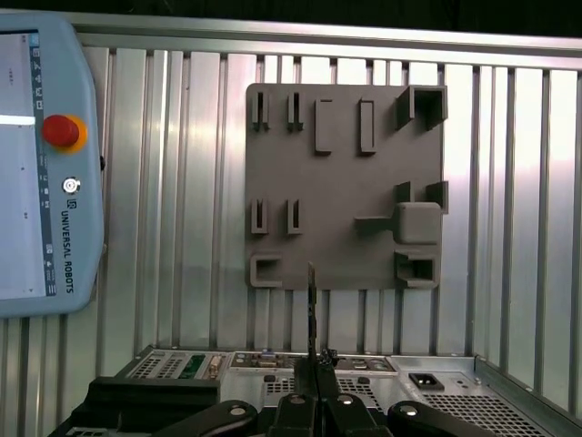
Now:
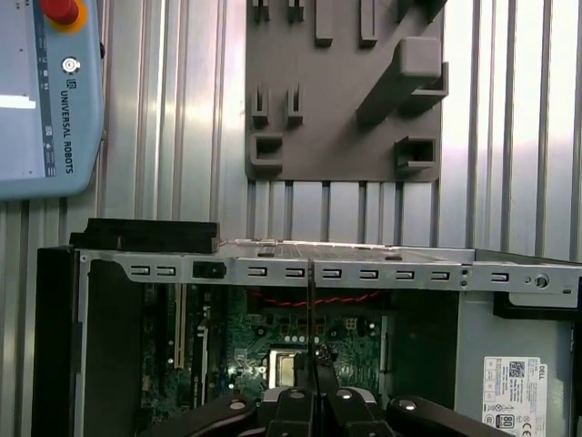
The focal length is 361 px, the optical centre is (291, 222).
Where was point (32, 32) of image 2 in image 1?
[33, 151]
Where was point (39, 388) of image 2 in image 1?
out of view
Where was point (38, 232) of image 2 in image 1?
[38, 341]
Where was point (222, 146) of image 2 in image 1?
[222, 251]
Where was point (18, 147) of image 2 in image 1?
[19, 265]
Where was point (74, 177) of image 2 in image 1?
[74, 297]
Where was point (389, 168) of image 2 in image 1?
[389, 277]
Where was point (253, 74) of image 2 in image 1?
[252, 183]
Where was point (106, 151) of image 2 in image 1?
[107, 260]
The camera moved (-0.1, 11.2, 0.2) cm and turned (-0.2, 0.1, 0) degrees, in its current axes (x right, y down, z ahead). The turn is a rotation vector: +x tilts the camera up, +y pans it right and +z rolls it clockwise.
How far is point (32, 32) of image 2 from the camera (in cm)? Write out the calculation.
In image 1: (33, 151)
Lens distortion: small
Corrected for the turn = (33, 151) rotated by (0.2, -0.1, 0) degrees = (32, 150)
Disparity in y = 150 − 32 = 118 px
Pixels from centre = 150 − 222 = -72 px
Depth = (focal length × move down − pixels from centre × move ahead) / disparity = (361 × 11.2 − (-72) × 0.2) / 118 = (4043.2 − (-14.4)) / 118 = 4057.6 / 118 = 34.4 cm
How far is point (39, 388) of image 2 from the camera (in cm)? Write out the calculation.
In image 1: out of view, so can't triangulate
Depth ≈ 20.6 cm
